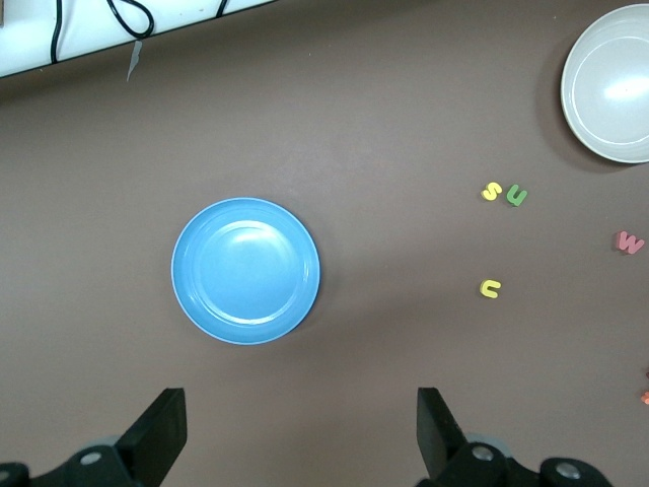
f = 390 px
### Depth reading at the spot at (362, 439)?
Around 565 mm

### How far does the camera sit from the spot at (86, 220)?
Around 542 mm

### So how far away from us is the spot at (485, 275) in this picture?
Around 545 mm

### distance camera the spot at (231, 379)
Around 559 mm

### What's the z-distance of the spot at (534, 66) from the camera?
Around 524 mm

